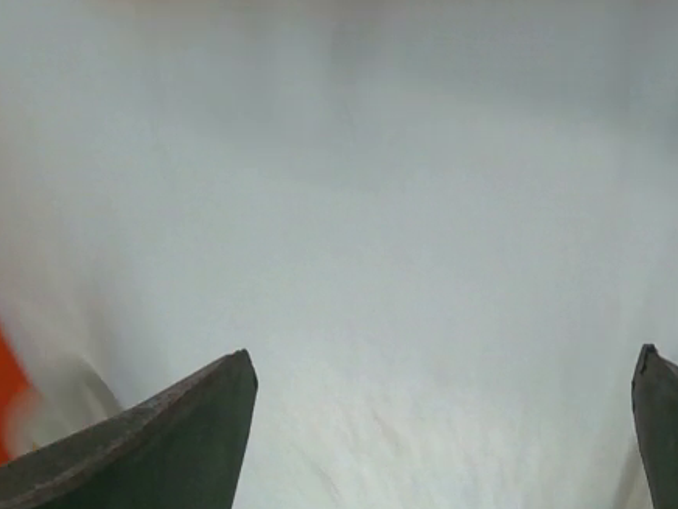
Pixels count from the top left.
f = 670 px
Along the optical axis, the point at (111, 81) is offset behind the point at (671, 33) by 3 cm.
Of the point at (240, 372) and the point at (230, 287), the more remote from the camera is the point at (230, 287).
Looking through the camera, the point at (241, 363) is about 15 cm away.
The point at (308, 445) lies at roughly 22 cm from the camera.
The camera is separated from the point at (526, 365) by 19 cm.
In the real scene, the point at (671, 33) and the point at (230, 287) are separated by 14 cm, point to point.
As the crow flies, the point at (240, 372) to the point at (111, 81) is 9 cm.
